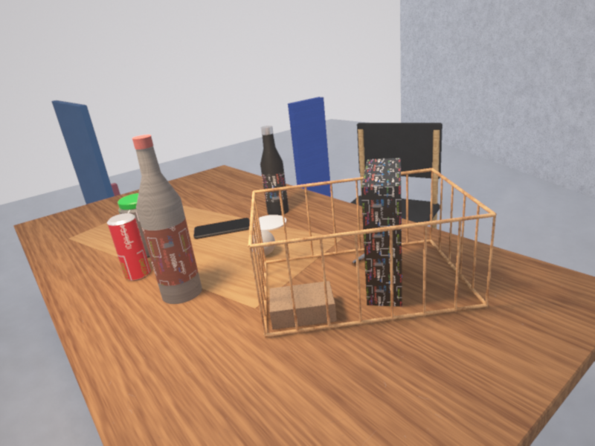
The depth of pixel (142, 260) exceeds that of the box at (304, 305) by 200 millimetres.
The estimated distance from the coaster at (271, 222) to the bottle at (272, 174) is 123 millimetres.
The coaster at (271, 222) lies at roughly 1044 millimetres from the camera.
In this image, the depth of the bottle at (272, 174) is roughly 1046 millimetres.
In the real scene, the box at (304, 305) and pixel (433, 131) are separated by 1503 millimetres, point to point.
The range from the camera to the phone at (222, 228) is 1032 millimetres.
